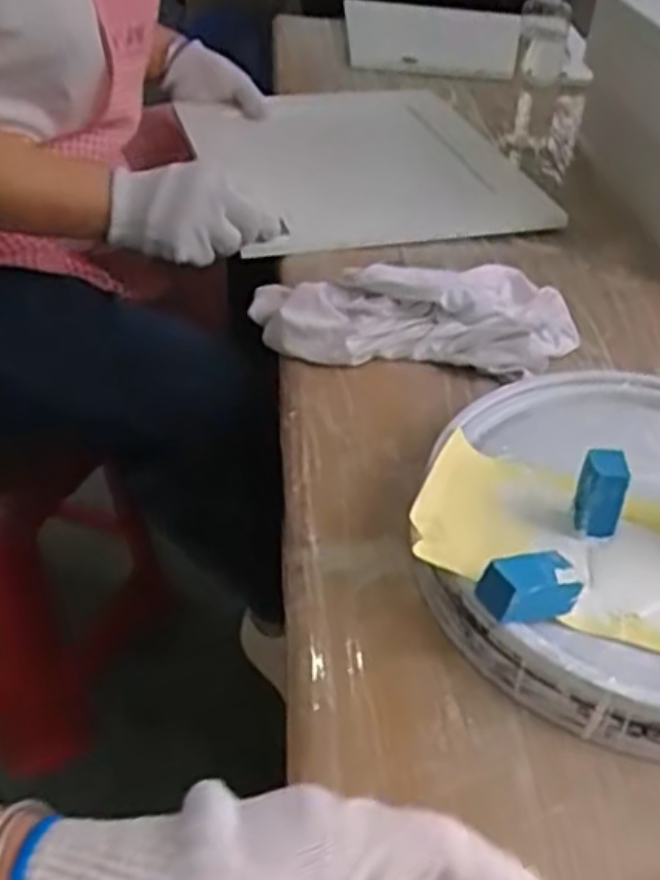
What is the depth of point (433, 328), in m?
0.699
